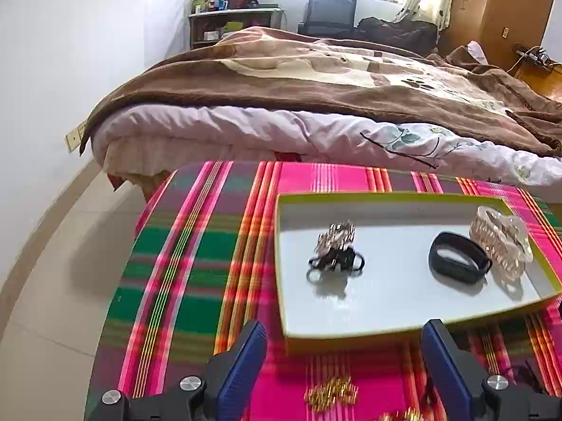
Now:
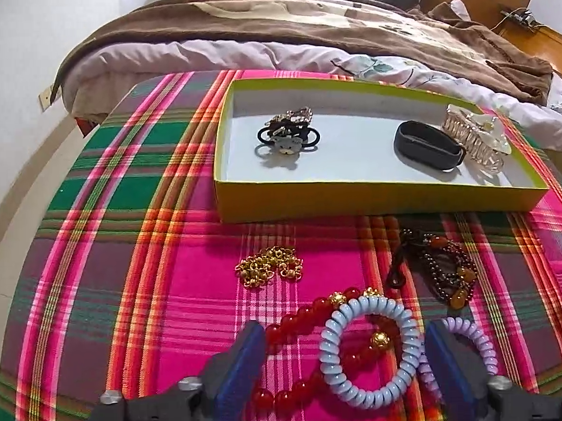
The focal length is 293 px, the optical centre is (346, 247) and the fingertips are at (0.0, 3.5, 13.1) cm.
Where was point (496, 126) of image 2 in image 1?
[519, 227]
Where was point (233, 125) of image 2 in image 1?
[281, 242]
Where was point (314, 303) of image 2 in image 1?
out of view
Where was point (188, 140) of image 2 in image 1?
[241, 258]
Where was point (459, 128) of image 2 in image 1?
[486, 234]
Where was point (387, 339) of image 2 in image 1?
out of view
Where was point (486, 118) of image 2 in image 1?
[510, 220]
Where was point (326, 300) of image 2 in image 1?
out of view
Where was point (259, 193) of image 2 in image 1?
[321, 341]
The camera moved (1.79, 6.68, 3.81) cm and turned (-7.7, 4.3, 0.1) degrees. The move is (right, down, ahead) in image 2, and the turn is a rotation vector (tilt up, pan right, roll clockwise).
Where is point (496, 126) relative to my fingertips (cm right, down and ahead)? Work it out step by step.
Same point in image 1: (519, 227)
Lens distortion: too large to triangulate
Depth by eye ≈ 25.9 cm
Right of the camera ≈ 15.7 cm
Down from the camera ≈ -12.7 cm
Offset = (right, down, depth) - fingertips = (15.7, -12.7, 25.9) - (0.0, 3.5, 13.1) = (15.7, -16.2, 12.8) cm
Would closing now pinch that exact spot? no
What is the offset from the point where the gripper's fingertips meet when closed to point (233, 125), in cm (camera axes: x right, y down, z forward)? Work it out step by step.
Same point in image 1: (281, 242)
Lens distortion: too large to triangulate
Depth by eye ≈ 23.1 cm
Right of the camera ≈ -10.1 cm
Down from the camera ≈ -10.8 cm
Offset = (right, down, depth) - fingertips = (-10.1, -10.8, 23.1) - (0.0, 3.5, 13.1) = (-10.1, -14.3, 10.0) cm
Would closing now pinch that exact spot? no
